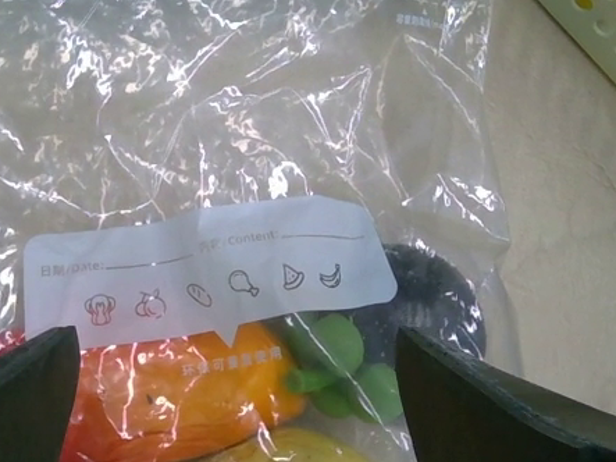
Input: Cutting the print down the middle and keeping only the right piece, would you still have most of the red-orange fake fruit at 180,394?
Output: No.
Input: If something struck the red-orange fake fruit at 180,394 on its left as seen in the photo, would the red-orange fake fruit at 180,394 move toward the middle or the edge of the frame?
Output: The middle.
